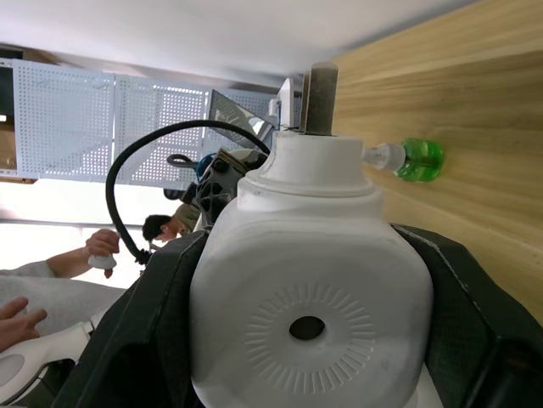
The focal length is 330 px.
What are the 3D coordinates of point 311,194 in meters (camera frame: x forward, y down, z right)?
(0.074, -0.003, 0.009)

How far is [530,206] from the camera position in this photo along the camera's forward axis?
0.281 m

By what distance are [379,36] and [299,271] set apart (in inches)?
22.27

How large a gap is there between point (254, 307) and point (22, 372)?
0.323 metres

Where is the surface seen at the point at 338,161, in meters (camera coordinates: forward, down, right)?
(0.074, -0.010, 0.015)

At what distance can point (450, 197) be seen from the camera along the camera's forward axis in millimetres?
365

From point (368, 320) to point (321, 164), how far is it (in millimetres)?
36

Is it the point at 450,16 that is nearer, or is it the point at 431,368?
the point at 431,368

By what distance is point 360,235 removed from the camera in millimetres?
70

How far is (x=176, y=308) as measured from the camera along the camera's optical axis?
0.222ft

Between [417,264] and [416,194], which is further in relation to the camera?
[416,194]

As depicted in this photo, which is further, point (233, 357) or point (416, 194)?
point (416, 194)

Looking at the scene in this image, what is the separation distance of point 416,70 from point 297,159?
448 millimetres

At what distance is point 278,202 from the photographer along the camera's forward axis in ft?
0.244

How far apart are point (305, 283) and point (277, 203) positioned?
1.8cm

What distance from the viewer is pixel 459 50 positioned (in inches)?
14.51

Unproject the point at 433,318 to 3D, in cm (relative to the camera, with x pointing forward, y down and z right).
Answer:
(7.4, 2.5, 3.7)

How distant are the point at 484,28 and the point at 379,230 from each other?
1.256ft

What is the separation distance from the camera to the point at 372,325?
0.242 feet

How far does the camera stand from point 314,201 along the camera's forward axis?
0.239ft

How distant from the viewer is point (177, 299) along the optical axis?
6.9 centimetres
